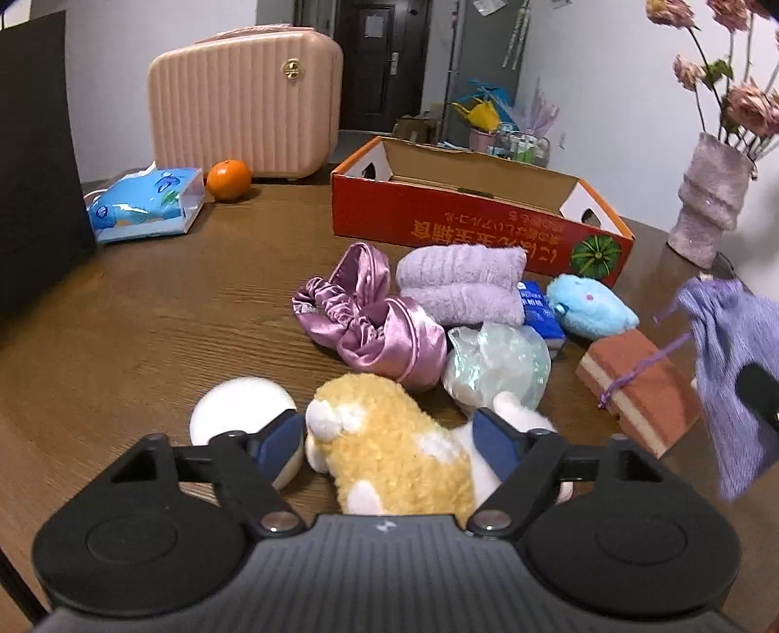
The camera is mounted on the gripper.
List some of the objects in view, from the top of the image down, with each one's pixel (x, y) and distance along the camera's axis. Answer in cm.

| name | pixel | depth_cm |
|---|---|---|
| pink suitcase | [267, 98] | 42.3 |
| orange fruit | [229, 180] | 43.6 |
| red cardboard box | [390, 190] | 34.5 |
| blue tissue pack | [154, 202] | 34.5 |
| lavender folded towel | [454, 285] | 22.7 |
| blue plush toy | [585, 307] | 26.9 |
| purple satin scrunchie | [352, 313] | 23.6 |
| blue tissue pack | [538, 315] | 26.8 |
| brown sponge block | [656, 409] | 19.5 |
| yellow plush toy | [383, 455] | 14.1 |

